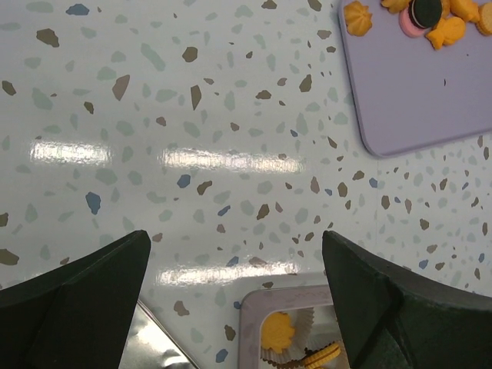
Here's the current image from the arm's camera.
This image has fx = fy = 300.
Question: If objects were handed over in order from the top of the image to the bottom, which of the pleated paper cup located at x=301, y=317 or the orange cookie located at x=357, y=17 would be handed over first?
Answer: the orange cookie

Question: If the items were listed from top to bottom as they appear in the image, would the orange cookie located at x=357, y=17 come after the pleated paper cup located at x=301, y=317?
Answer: no

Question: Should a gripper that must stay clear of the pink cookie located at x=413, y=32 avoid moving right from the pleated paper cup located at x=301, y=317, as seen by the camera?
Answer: yes

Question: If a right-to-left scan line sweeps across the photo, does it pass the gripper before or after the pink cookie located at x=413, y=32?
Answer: after

